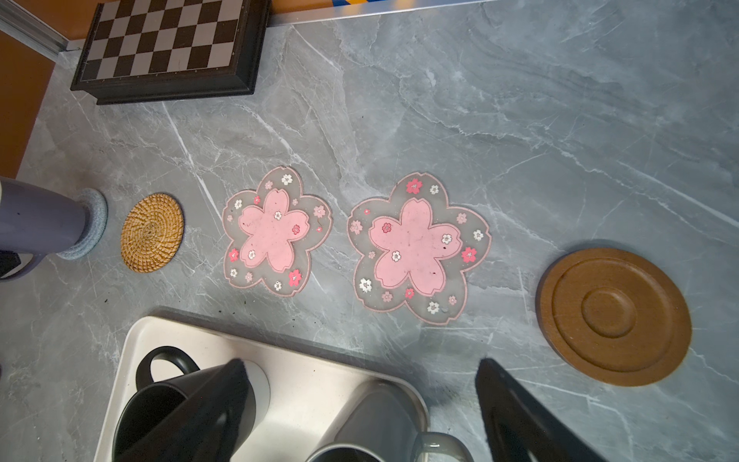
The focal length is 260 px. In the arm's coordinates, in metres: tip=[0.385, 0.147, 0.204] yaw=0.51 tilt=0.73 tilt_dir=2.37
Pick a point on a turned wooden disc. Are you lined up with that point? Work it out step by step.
Turned wooden disc: pixel (614, 316)
Spot straight below the gripper: (401, 316)
Error right in the picture ≈ 0.187 m
Error up in the picture ≈ 0.004 m
Picture right, in the arm's axes = (cos(yaw), sin(yaw)) = (cos(0.51), sin(0.51)) = (0.873, 0.488)
Picture up, in the arm's axes = (-sin(yaw), cos(yaw)) = (-0.488, 0.873)
Move = error right * picture right + error up * picture up = 0.187 * (0.873, 0.488) + 0.004 * (-0.488, 0.873) = (0.161, 0.095) m
Goal = tip + move = (0.385, 0.147) + (0.161, 0.095) = (0.546, 0.242) m
Length of the move = sqrt(0.161^2 + 0.095^2) = 0.187 m
Lined up (within 0.02 m)? 0.187 >= 0.02, so no
